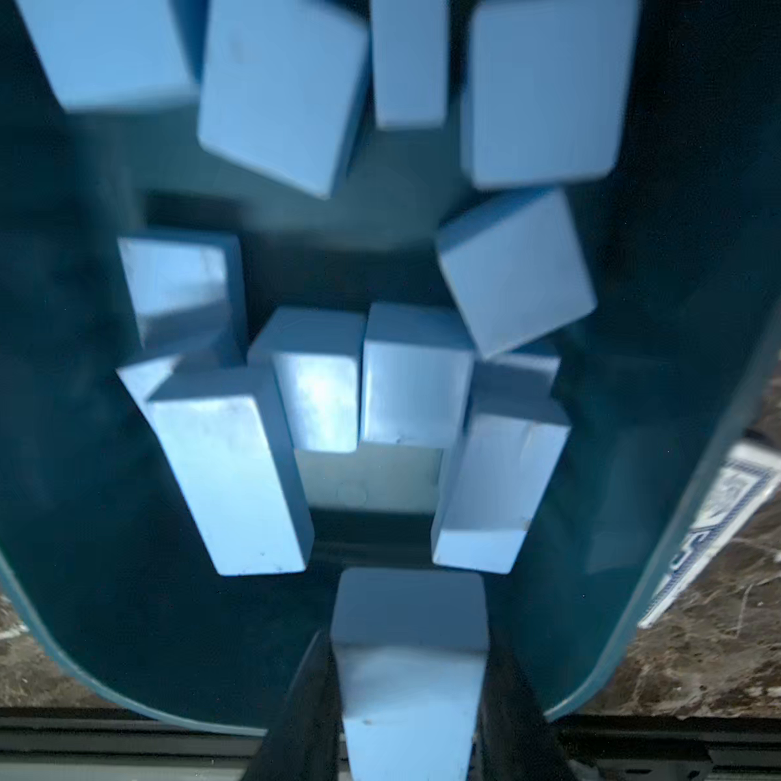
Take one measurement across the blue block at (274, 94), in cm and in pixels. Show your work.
True size ≈ 3.2 cm
Edge pixels: (202, 87), (363, 103)
Size in pixels = √((363 - 202)² + (103 - 87)²) = 162 px
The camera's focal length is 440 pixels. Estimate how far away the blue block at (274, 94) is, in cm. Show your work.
Distance from the camera = focal length × true size / size in pixels = 440 × 3.2 / 162 = 8.7 cm
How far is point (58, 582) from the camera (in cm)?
12.9
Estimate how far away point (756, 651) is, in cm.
23.1
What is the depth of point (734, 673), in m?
0.24
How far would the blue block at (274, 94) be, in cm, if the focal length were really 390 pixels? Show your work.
Distance from the camera = focal length × true size / size in pixels = 390 × 3.2 / 162 = 7.7 cm
